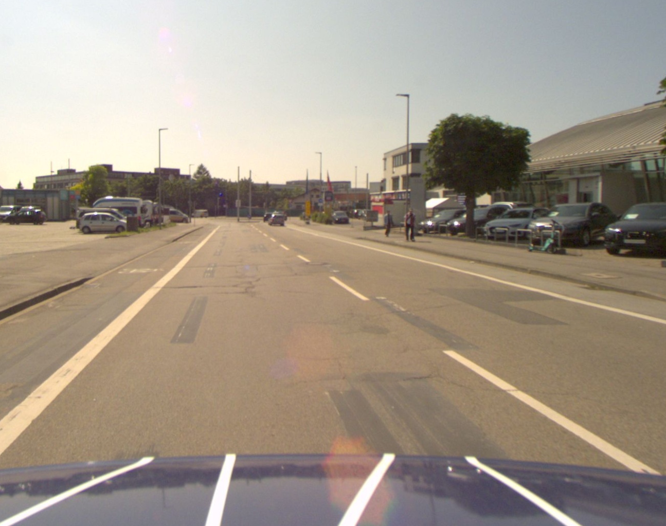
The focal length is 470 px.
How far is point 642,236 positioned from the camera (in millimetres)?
17167

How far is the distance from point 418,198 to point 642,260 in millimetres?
19060

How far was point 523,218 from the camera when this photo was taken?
79.9ft

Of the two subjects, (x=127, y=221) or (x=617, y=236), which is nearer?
(x=617, y=236)

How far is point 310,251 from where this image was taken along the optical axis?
1940cm

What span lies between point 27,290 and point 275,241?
653 inches

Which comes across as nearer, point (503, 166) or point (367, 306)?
point (367, 306)

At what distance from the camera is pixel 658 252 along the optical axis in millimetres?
16994

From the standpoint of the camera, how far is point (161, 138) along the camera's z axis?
39.1m

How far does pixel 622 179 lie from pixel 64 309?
27229mm

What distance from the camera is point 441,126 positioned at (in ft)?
80.2

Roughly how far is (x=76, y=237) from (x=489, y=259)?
84.7 feet

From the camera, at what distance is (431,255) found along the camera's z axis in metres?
20.2

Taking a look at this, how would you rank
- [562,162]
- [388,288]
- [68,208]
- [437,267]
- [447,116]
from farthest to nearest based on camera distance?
[68,208], [562,162], [447,116], [437,267], [388,288]

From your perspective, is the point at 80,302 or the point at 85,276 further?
the point at 85,276

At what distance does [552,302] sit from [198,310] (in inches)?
262

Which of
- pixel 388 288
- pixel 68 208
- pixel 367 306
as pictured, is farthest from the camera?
pixel 68 208

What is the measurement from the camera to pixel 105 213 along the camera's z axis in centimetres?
3332

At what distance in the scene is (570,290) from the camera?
12060mm

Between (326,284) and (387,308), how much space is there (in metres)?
2.87

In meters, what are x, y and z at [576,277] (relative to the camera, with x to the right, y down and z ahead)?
(5.82, 0.28, 13.52)

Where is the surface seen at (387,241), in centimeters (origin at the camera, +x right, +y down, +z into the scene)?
(253, -121, 2651)

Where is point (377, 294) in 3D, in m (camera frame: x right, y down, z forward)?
(0.74, 0.60, 9.90)
